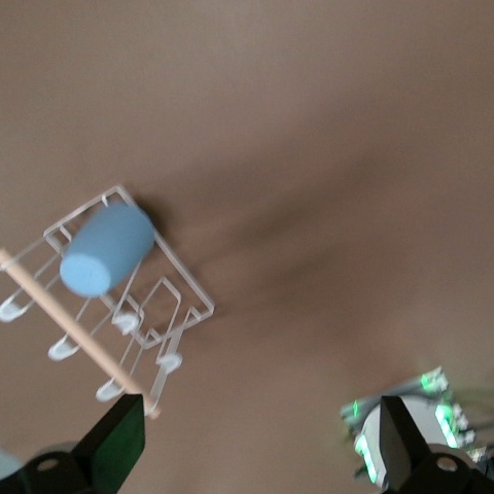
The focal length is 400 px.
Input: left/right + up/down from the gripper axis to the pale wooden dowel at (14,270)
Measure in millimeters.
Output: 262 mm to the left, 24 mm up
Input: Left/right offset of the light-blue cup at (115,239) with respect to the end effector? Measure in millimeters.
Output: 188 mm to the left
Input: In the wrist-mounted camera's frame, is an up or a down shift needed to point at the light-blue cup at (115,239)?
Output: up
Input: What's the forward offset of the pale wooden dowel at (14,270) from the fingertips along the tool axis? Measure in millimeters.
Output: 230 mm
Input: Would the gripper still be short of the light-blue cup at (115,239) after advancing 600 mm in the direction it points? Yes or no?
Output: no
